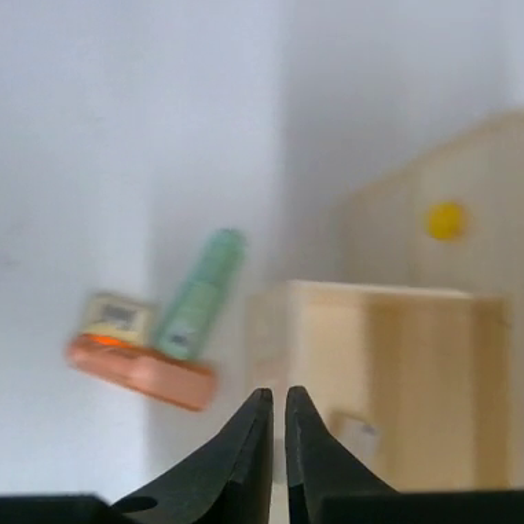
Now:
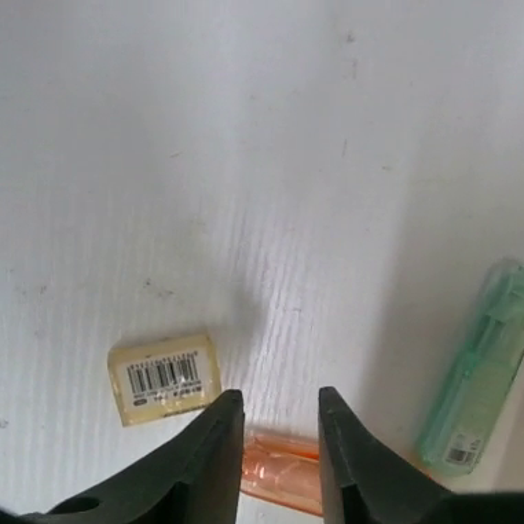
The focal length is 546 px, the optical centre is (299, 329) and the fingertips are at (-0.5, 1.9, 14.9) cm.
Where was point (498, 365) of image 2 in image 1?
[210, 284]
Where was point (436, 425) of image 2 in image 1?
[172, 319]
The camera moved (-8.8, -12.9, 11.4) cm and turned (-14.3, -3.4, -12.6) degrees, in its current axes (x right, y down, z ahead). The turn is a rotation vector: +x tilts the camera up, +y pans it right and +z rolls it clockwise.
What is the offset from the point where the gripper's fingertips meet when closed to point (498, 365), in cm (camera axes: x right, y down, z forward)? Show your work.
Match in image 1: (210, 284)
Lens distortion: small
With the camera's turn undone = (210, 284) rotated by (14.3, 3.4, 12.6) degrees = (267, 127)
Disparity in y = 127 - 365 = -238 px
Pixels from centre = 127 - 329 = -202 px
Depth = (focal length × move down - pixels from centre × move ahead) / disparity = (546 × (-12.9) - (-202) × 11.4) / (-238) = (-7043.4 - (-2302.8)) / (-238) = -4740.6 / (-238) = 19.9 cm
Right of the camera = (x - centre x) × depth / focal length = (498 - 299) × 19.9 / 546 = 7.3 cm
Down from the camera = (y - centre y) × depth / focal length = (365 - 329) × 19.9 / 546 = 1.3 cm
From the fingertips = (right, down, depth) - fingertips = (7.3, 1.3, 19.9) - (-0.5, 1.9, 14.9) = (7.8, -0.6, 5.0) cm
Is that point where the fingertips would close? no
